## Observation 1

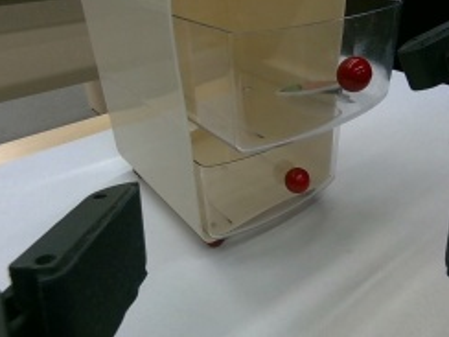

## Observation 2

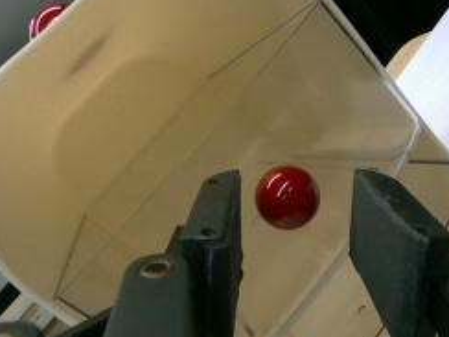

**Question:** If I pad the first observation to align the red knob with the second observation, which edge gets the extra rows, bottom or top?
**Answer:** top

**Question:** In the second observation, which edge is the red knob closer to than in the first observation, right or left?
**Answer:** left

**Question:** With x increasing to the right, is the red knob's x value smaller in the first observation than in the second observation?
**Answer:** no

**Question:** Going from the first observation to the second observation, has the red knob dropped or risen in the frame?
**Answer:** dropped

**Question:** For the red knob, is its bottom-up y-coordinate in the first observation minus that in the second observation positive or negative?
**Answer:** positive

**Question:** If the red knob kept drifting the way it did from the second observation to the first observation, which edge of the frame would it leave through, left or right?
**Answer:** right

